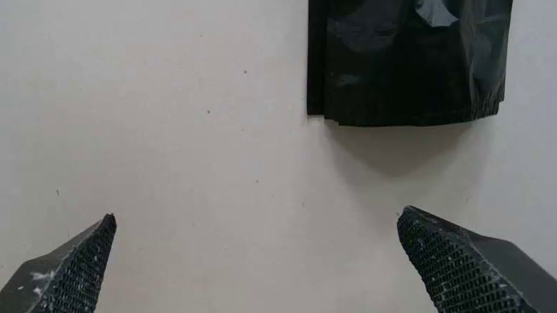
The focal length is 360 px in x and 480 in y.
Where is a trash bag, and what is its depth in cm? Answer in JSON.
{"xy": [411, 3], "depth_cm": 45.0}
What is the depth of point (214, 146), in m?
0.574
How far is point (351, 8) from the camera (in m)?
0.496
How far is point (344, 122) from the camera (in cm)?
54.0
